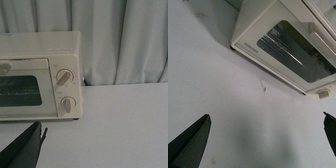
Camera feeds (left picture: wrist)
Q1. Should the hand be moved left or right to match up with the oven at (17, 76)?
1) right
2) left
A1. 2

Q2. By how much should the gripper move forward to bring its tips level with the oven at (17, 76)?
1) 8.0cm
2) 14.6cm
3) 26.7cm
A2. 3

